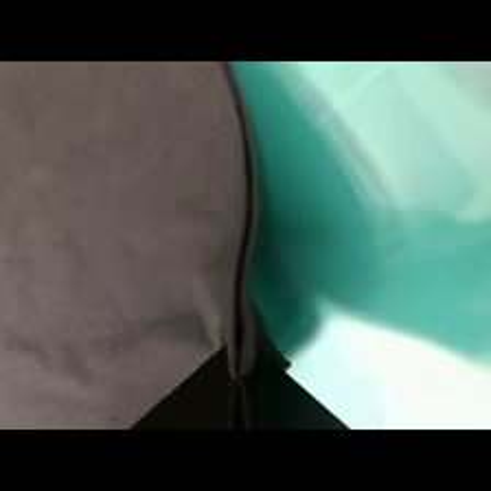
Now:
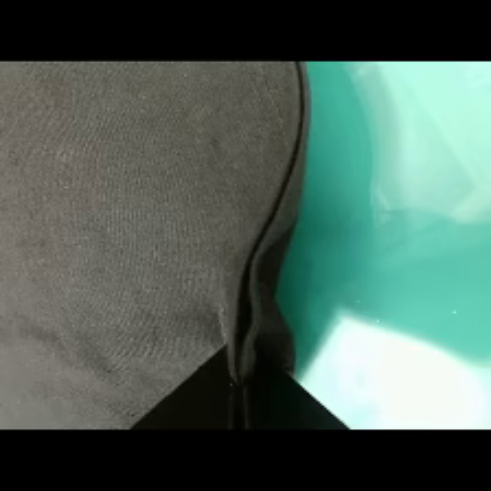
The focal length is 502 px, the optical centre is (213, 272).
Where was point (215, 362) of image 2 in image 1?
on the gripper
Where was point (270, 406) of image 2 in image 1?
on the gripper
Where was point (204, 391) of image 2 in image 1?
on the gripper
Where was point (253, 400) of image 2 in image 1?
on the gripper
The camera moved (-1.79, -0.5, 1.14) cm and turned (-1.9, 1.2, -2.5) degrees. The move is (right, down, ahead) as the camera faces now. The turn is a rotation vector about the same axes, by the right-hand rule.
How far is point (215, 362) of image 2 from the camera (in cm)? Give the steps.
Same point in image 1: it moves with the camera, so can't triangulate
Estimated depth ~ 14.4 cm
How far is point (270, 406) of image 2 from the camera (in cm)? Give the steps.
Same point in image 1: it moves with the camera, so can't triangulate
Estimated depth ~ 11.5 cm
